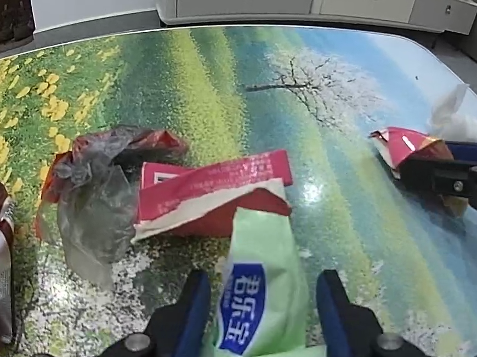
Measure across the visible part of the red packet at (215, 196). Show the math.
Real size ≈ 6.1 cm
Endpoints: (137, 204), (283, 190)
Size in the image = √((283 - 137)² + (204 - 190)²) = 147 px
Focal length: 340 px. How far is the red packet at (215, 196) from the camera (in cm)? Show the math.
Depth = focal length · real size / size in the image = 340 · 6.1 / 147 = 14.1 cm
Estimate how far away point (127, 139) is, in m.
0.159
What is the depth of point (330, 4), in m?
1.316
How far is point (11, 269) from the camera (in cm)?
11.6
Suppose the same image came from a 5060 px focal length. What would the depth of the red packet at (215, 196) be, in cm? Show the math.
Depth = focal length · real size / size in the image = 5060 · 6.1 / 147 = 210.0 cm
